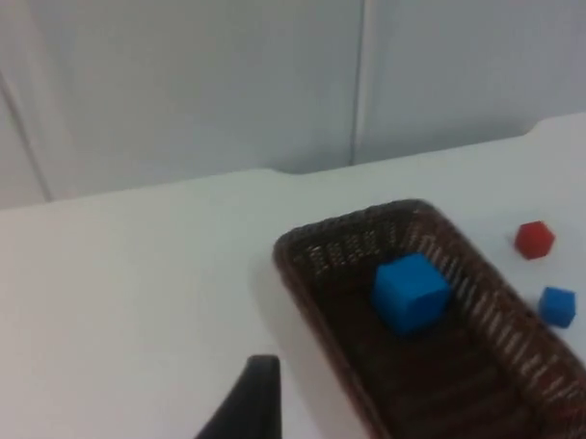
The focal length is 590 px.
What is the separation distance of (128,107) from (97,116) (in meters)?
0.035

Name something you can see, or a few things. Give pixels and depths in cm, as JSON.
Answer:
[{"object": "grey partition wall", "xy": [177, 77], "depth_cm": 66.3}, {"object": "largest block", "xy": [409, 292], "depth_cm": 54.4}, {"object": "small red block", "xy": [534, 238], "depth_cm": 65.4}, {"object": "small blue block", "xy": [558, 306], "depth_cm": 58.1}, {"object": "brown wicker basket", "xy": [351, 238], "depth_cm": 61.9}]

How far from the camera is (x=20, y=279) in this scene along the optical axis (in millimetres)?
639

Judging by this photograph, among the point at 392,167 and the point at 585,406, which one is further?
the point at 392,167

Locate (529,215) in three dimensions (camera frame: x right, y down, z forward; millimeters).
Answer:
(289, -5, 724)

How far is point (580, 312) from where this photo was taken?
0.612 meters

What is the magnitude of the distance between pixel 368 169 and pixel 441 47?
175mm

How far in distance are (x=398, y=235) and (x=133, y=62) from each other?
0.338 m

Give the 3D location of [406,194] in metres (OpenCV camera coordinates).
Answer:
(0.144, -0.031, 0.751)

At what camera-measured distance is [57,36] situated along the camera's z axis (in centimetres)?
59.0

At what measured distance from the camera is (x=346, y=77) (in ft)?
2.390

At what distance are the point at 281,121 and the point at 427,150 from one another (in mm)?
240

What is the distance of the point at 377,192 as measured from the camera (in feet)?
2.476

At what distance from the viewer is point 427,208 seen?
63.0 cm

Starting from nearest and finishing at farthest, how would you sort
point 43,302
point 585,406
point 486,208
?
point 585,406, point 43,302, point 486,208

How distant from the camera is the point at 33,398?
53.5cm

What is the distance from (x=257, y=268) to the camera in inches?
25.72

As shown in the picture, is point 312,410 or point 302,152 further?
point 302,152
